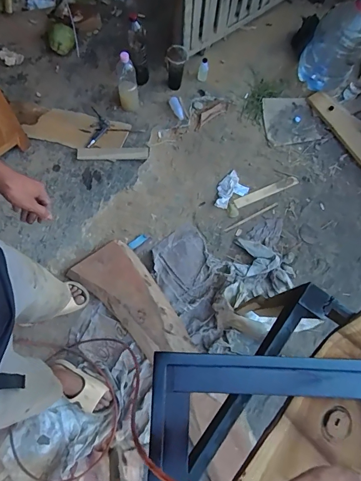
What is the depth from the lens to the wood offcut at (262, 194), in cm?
160.5
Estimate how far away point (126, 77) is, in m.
1.41
